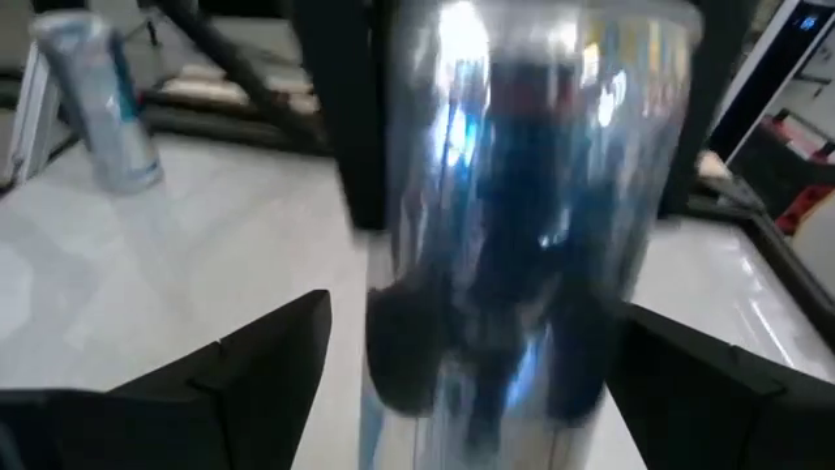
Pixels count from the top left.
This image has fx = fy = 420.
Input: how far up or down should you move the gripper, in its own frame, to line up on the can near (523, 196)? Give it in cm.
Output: up 3.9 centimeters
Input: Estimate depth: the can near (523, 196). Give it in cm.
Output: 6.3 centimeters
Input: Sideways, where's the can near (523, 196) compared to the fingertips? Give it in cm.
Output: right 0.5 centimeters
